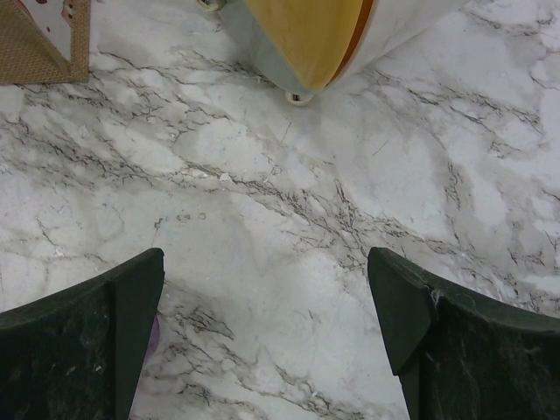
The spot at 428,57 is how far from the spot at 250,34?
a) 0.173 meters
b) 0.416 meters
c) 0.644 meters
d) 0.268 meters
a
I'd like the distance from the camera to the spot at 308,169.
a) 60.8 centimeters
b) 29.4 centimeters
b
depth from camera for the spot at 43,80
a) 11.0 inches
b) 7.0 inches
a
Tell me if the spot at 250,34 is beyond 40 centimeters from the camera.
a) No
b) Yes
a
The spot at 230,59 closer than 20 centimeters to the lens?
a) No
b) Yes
a
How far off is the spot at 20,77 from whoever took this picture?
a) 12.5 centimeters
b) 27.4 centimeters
b
